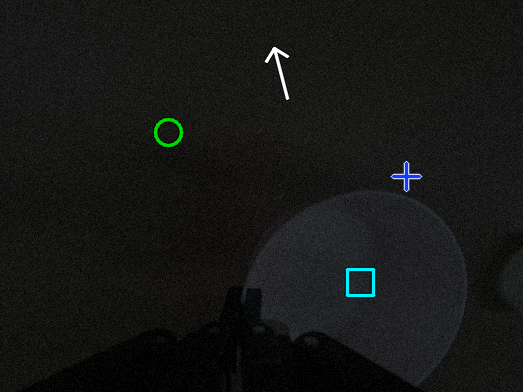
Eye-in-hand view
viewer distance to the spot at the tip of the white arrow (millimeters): 274
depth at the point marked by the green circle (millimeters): 267
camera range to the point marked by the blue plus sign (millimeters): 342
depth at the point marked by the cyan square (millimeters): 199
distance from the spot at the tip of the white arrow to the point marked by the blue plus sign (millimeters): 193
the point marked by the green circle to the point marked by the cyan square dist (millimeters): 190
